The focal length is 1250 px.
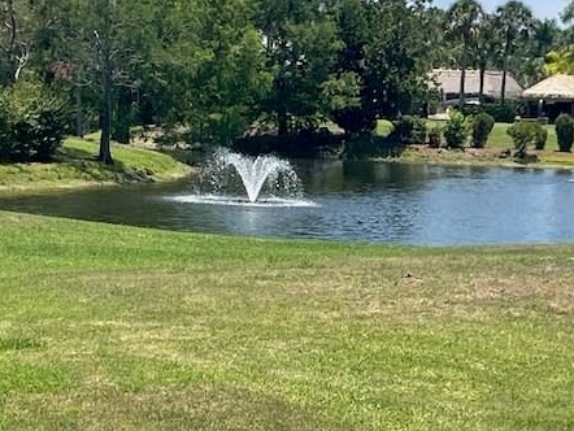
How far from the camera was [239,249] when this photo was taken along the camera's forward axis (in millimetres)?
23371

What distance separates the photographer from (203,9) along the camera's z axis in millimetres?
61575

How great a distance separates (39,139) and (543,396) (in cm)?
4467

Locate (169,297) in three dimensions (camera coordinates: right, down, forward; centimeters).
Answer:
(-135, 95, 1458)

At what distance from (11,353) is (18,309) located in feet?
7.83

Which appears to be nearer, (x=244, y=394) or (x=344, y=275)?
(x=244, y=394)

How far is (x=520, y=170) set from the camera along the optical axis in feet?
226

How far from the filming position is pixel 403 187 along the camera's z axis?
5333 cm

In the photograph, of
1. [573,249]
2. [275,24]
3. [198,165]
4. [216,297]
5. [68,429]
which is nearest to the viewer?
[68,429]

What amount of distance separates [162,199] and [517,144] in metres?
39.2

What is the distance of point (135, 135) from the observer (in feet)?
247

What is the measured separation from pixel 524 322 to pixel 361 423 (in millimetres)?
4374

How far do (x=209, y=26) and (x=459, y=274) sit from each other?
5076 centimetres

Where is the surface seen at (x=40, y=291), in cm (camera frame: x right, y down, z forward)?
(-291, 90, 1507)

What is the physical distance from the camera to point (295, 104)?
260 feet

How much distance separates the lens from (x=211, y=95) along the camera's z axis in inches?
2654

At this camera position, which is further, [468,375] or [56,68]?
[56,68]

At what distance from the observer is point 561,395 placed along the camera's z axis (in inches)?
409

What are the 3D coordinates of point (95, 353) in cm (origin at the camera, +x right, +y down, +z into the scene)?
(-171, 124, 1135)

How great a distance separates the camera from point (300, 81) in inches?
3103

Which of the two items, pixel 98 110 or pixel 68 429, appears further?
pixel 98 110

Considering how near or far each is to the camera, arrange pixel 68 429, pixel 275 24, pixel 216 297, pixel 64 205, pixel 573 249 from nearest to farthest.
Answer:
pixel 68 429, pixel 216 297, pixel 573 249, pixel 64 205, pixel 275 24

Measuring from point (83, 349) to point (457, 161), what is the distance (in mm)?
67365
